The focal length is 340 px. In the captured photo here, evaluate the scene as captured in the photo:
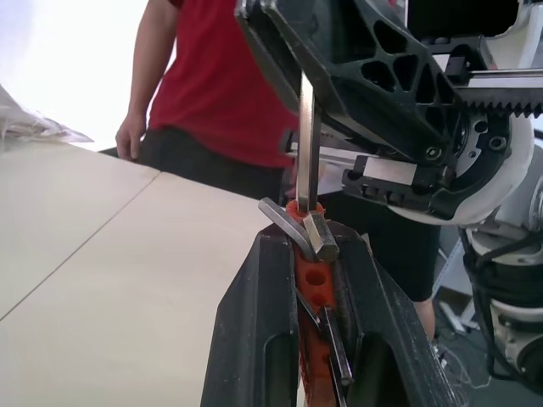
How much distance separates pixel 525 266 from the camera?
222mm

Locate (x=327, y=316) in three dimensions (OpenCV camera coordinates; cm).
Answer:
(1.1, 2.2, 6.7)

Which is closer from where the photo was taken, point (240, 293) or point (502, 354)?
point (240, 293)

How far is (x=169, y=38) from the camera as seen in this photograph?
2.499 ft

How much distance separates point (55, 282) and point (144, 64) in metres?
0.62

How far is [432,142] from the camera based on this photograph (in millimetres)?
95

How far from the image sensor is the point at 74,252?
35.3 cm

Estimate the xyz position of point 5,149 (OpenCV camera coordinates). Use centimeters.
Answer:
(-42.0, -8.8, 52.1)

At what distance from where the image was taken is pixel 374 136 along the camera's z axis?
0.273ft

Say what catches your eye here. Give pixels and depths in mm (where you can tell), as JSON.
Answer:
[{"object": "red shirt", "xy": [221, 77]}, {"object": "hex key holder", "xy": [309, 281], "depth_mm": 76}]

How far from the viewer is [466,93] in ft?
0.33

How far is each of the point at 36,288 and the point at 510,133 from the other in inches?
13.79

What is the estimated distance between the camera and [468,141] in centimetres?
11.2

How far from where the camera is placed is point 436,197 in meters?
0.10

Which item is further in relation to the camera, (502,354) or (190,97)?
(190,97)

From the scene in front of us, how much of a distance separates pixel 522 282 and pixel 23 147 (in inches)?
27.18

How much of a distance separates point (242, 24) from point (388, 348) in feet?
0.22

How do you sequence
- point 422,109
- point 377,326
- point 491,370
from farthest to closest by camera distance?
1. point 491,370
2. point 422,109
3. point 377,326
